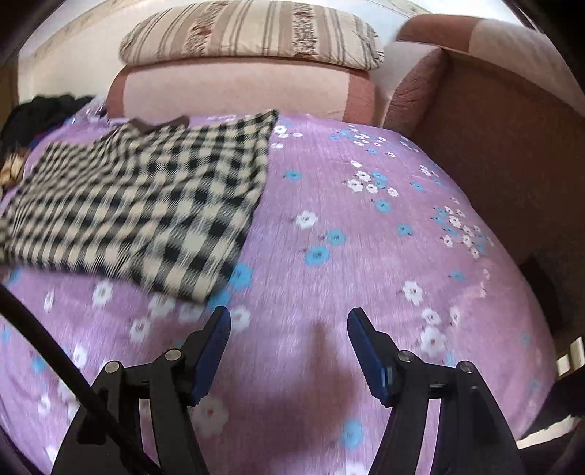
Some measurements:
(1) Of the two, the point at column 445, row 218 and the point at column 296, row 237, which is closest to the camera?
Solution: In the depth comparison of the point at column 445, row 218 and the point at column 296, row 237, the closer one is the point at column 296, row 237.
(2) Of the two, the point at column 376, row 84 and the point at column 327, row 149, which is closest to the camera?
Solution: In the depth comparison of the point at column 376, row 84 and the point at column 327, row 149, the closer one is the point at column 327, row 149.
(3) Of the two, the point at column 148, row 368 and the point at column 407, row 215, which is closest to the camera?
Solution: In the depth comparison of the point at column 148, row 368 and the point at column 407, row 215, the closer one is the point at column 148, row 368.
(4) Need depth of the point at column 153, row 174 from the camera.
Solution: In camera coordinates, the point at column 153, row 174 has a depth of 212 millimeters.
(5) If you stretched a string from the point at column 376, row 84 straight to the point at column 445, row 218, how long would it be?
Solution: Between the point at column 376, row 84 and the point at column 445, row 218, the distance is 542 millimeters.
(6) The point at column 327, row 149 from the point at column 407, row 215, distance?
Solution: Going straight from the point at column 327, row 149 to the point at column 407, row 215 covers 172 millimeters.
